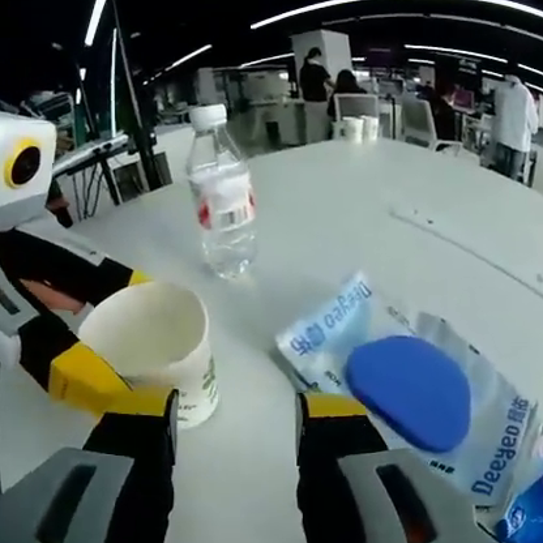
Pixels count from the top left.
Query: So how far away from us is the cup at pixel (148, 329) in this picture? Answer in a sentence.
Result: The z-distance from the camera to the cup at pixel (148, 329) is 0.152 m.
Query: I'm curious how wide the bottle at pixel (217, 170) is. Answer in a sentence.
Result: From the image, the width of the bottle at pixel (217, 170) is estimated at 0.054 m.
